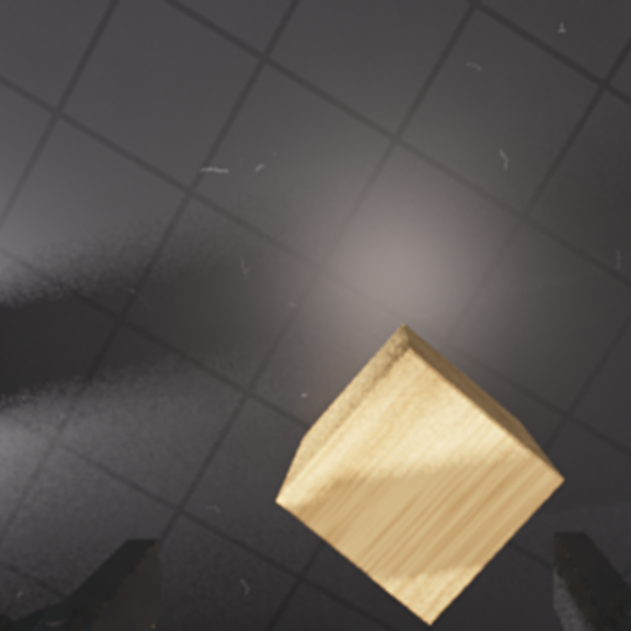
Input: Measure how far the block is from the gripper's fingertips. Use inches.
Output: 1.2
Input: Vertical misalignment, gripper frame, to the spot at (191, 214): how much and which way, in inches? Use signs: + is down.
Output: -3.7
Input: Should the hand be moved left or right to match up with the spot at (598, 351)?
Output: right
